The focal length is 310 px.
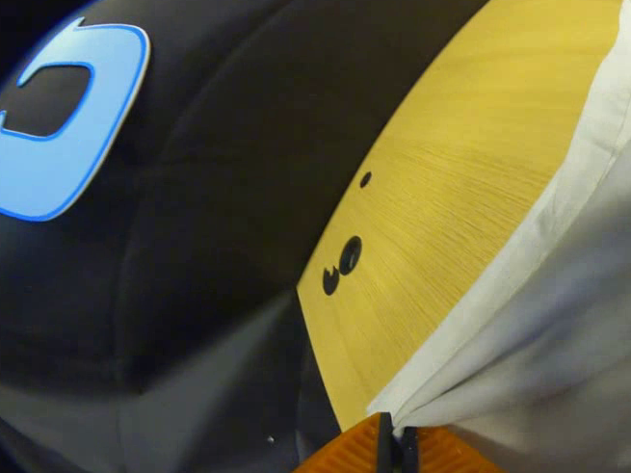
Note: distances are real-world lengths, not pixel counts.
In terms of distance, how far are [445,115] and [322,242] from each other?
314 mm

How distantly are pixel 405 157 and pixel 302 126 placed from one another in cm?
15.3

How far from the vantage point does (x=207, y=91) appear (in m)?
0.329

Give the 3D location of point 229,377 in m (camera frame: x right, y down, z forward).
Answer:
(-0.174, 0.278, 0.499)

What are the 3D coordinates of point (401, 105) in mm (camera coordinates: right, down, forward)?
(129, -259, 472)

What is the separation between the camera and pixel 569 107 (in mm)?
160

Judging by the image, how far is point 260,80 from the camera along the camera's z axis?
1.148 ft

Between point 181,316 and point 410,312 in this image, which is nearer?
point 410,312

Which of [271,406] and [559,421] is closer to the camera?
[559,421]

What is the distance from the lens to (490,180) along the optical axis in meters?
0.218

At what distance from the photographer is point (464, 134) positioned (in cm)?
28.0

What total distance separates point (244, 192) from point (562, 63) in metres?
0.425

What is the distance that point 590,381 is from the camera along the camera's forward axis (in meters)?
0.075

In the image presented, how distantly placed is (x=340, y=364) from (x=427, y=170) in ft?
0.876

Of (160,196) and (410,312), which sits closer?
(410,312)

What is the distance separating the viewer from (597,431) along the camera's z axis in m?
0.057

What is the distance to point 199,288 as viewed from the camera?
477mm

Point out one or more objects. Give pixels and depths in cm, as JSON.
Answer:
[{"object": "yellow wooden table", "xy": [450, 165], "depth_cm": 28.2}]
